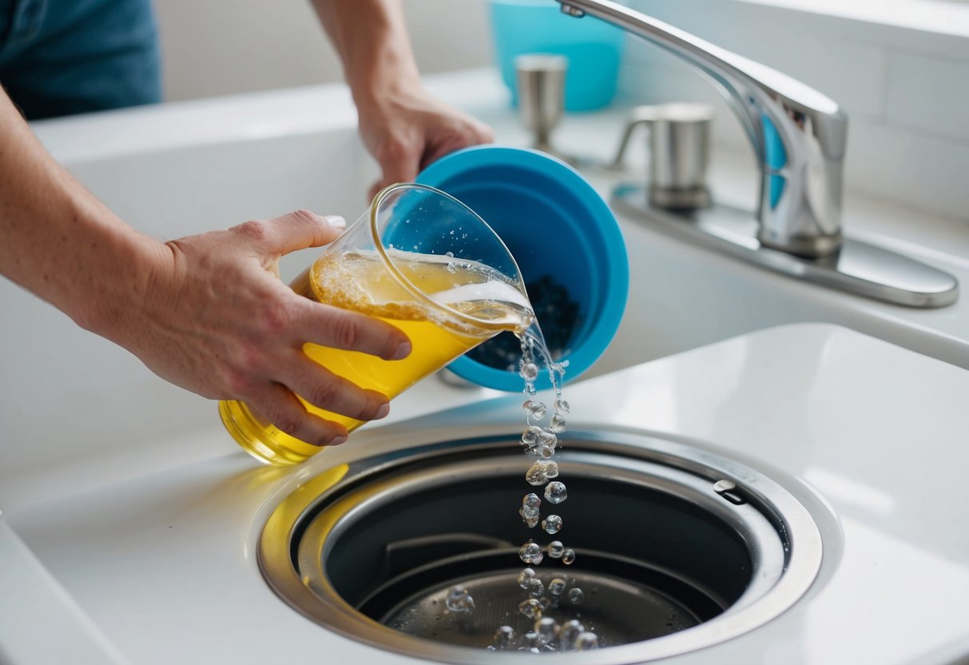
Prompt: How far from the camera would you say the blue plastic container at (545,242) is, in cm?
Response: 109.3 cm or so.

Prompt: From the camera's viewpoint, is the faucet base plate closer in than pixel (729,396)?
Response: no

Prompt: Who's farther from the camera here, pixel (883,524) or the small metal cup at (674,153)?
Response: The small metal cup at (674,153) is more distant.

